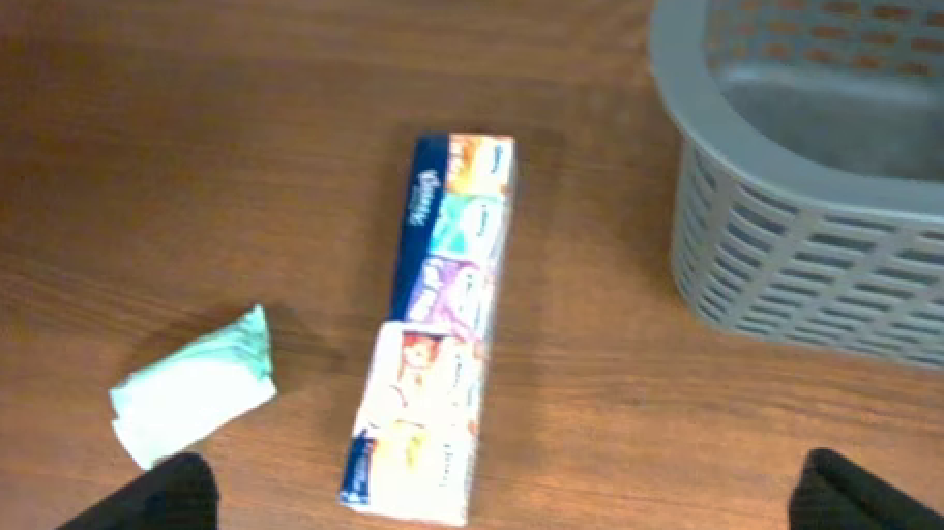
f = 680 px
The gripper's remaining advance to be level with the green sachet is 29.1 centimeters.
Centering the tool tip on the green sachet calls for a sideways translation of 22.4 centimeters to the left.
